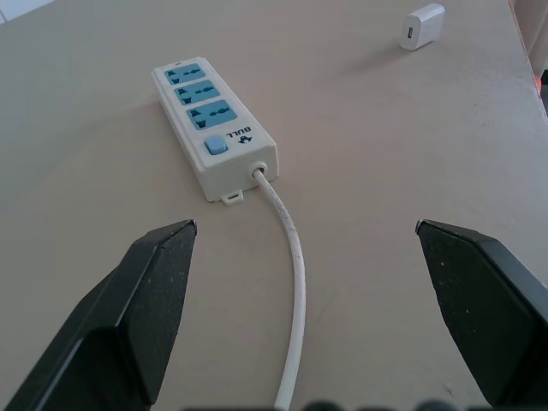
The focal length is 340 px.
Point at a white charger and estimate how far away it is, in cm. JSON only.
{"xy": [423, 25], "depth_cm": 35.9}
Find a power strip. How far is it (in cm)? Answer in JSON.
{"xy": [225, 143], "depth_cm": 23.1}
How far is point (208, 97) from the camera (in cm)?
27.2
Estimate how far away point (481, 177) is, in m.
0.246
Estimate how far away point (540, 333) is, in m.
0.058
